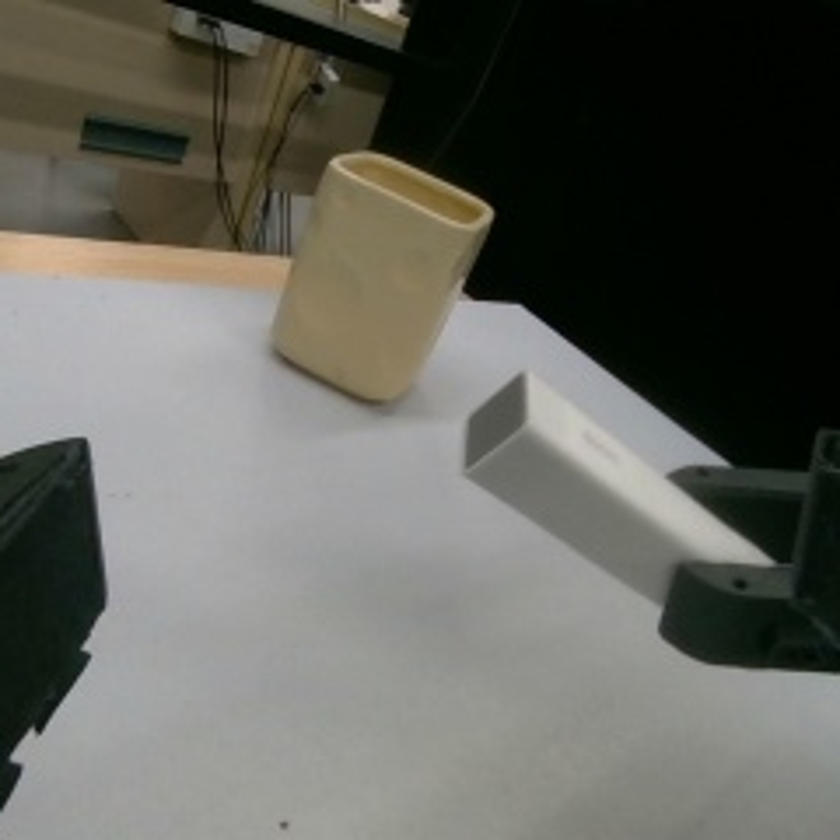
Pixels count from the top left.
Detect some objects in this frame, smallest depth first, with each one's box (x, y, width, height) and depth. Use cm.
- white rectangular box: [466, 371, 308, 235]; 14.4 cm
- cream ceramic cup: [273, 150, 221, 252]; 37.0 cm

